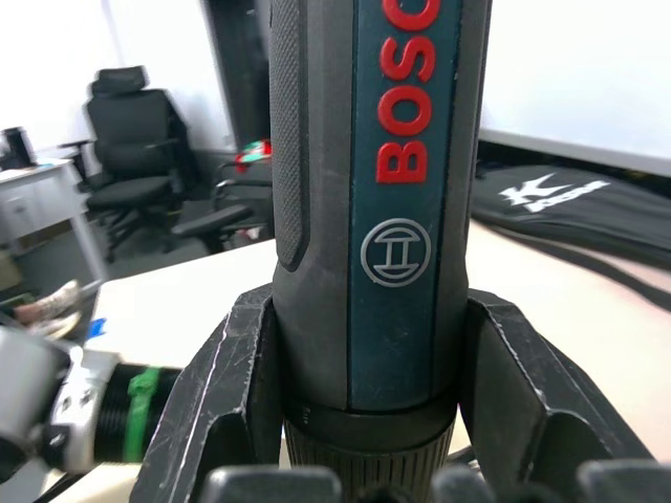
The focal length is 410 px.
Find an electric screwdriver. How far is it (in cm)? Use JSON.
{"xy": [375, 79], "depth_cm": 5.9}
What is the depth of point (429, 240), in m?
0.066
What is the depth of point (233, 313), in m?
0.073
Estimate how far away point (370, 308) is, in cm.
6.8
